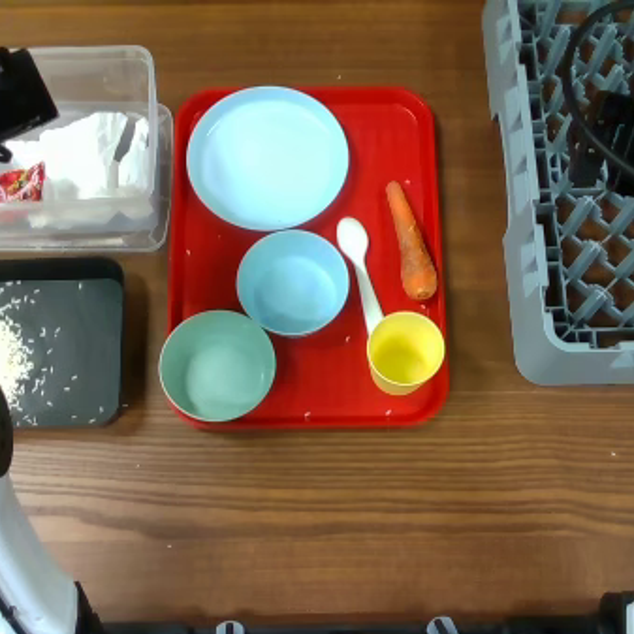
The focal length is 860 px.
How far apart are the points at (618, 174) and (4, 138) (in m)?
0.50
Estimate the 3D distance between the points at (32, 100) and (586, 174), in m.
0.46
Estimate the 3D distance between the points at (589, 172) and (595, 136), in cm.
2.8
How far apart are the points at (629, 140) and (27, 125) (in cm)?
48.7
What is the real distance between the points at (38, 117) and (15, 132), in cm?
2.4
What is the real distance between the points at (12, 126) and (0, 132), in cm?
1.1
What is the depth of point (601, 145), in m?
0.63
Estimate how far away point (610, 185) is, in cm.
62.0
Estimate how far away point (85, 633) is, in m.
0.70
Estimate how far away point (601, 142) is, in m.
0.62
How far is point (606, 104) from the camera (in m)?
0.61
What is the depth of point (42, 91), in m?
0.75
